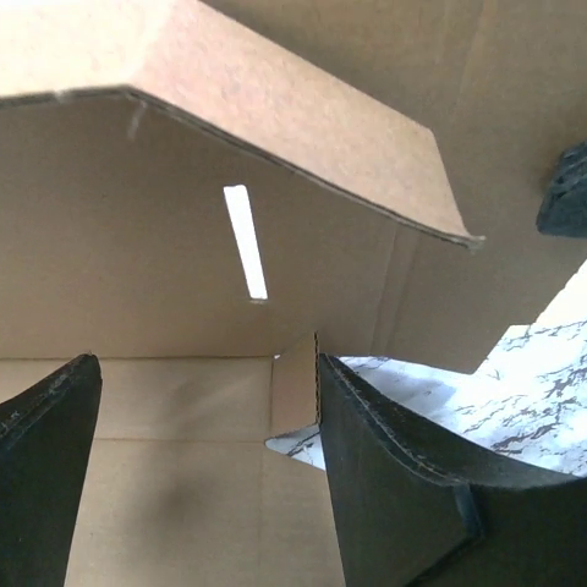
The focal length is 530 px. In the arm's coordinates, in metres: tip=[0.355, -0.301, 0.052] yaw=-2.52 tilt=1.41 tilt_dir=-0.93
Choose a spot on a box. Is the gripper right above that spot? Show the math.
Box: pixel (4, 180)
Going straight down, the gripper lands at: (205, 366)
Error right in the image ~ -0.027 m
Error up in the image ~ 0.011 m
Image right, in the arm's axes = (cos(yaw), sin(yaw)) = (cos(-2.52), sin(-2.52)) = (-0.813, -0.582)
Image up, in the arm's axes = (-sin(yaw), cos(yaw)) = (0.582, -0.813)
Move = error right * image right + error up * image up = -0.027 * (-0.813, -0.582) + 0.011 * (0.582, -0.813) = (0.028, 0.007) m
Goal = tip + move = (0.355, -0.301) + (0.028, 0.007) = (0.383, -0.294) m
Length of the move = sqrt(0.028**2 + 0.007**2) = 0.029 m
Lined up (within 0.02 m)? 0.029 >= 0.02, so no
